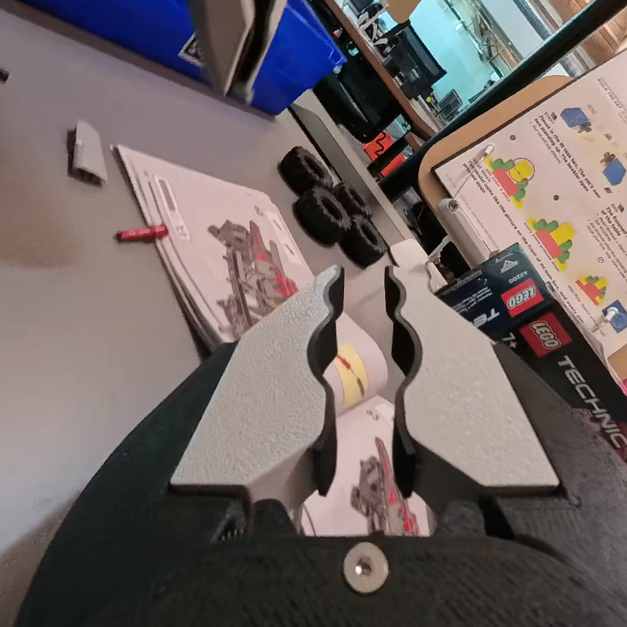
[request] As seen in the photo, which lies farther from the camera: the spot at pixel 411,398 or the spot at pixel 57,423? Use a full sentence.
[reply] Out of the spot at pixel 411,398 and the spot at pixel 57,423, the one further from the camera is the spot at pixel 57,423.
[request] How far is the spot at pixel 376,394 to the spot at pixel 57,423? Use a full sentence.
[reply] A straight line from the spot at pixel 376,394 to the spot at pixel 57,423 would be 197 mm long.
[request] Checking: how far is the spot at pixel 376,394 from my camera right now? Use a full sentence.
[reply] By my estimate, the spot at pixel 376,394 is 285 mm from the camera.
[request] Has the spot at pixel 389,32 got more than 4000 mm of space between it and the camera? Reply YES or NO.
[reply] NO
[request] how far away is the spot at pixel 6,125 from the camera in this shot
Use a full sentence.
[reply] The spot at pixel 6,125 is at a depth of 195 mm.
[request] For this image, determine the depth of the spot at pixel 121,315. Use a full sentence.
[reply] The scene depth at the spot at pixel 121,315 is 182 mm.
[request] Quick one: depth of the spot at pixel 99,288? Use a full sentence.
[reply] The estimated depth of the spot at pixel 99,288 from the camera is 181 mm.
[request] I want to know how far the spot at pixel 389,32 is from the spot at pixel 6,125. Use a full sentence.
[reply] Going straight from the spot at pixel 389,32 to the spot at pixel 6,125 covers 2443 mm.
